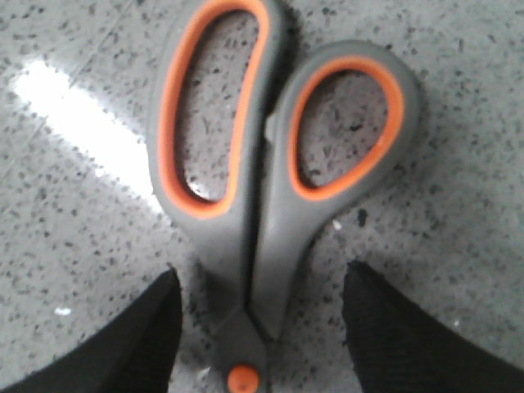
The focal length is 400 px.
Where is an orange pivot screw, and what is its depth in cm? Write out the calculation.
Pixel: (244, 381)
Opposite edges: (228, 378), (259, 378)
Apparent size = 259 - 228 = 31 px
Actual size ≈ 1.0 cm
Distance = focal length × actual size / apparent size = 400 × 1.0 / 31 = 12.9 cm
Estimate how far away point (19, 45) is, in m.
0.126
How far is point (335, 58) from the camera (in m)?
0.112
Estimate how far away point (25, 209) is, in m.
0.132
